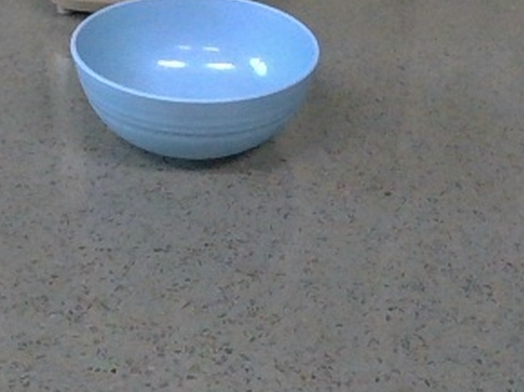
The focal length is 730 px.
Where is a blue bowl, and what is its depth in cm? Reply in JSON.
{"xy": [194, 77], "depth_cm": 45.0}
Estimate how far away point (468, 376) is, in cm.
27.3
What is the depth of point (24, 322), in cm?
29.0
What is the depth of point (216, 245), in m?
0.335
